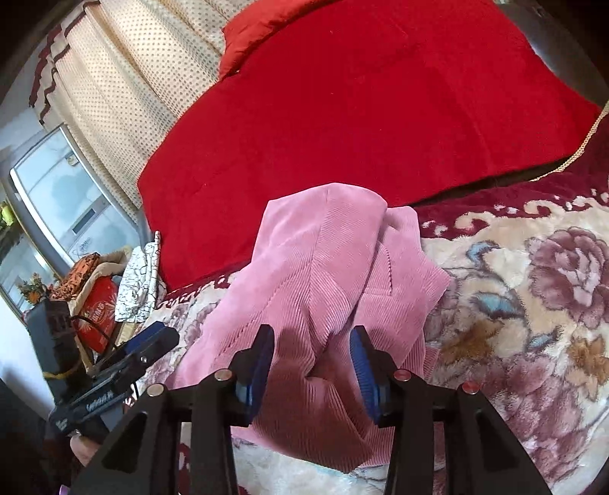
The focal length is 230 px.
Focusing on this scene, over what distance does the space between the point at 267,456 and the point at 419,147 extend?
451mm

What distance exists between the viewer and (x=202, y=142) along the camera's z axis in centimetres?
54.8

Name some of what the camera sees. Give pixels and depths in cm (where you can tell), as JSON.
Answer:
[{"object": "dotted curtain", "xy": [133, 76]}, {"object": "patterned white cloth", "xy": [140, 274], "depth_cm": 73.5}]

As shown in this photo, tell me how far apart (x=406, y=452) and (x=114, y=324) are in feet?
3.512

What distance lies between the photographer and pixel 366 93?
1.080 ft

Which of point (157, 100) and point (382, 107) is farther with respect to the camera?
point (157, 100)

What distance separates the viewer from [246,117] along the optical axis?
1.521 ft

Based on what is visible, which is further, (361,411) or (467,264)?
(467,264)

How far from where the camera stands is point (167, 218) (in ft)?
2.333

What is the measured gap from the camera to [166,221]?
28.42 inches

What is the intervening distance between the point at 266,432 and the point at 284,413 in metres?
0.015

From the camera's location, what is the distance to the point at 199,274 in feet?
2.135

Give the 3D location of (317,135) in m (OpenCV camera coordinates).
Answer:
(0.018, -0.254, 0.399)

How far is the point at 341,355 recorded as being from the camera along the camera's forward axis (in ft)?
0.457

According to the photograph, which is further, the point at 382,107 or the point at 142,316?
the point at 142,316

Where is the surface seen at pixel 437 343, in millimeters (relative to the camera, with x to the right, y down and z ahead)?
(108, 64, 168)

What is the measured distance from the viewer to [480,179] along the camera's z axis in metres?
0.268

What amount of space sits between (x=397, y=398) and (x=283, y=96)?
54.1 centimetres
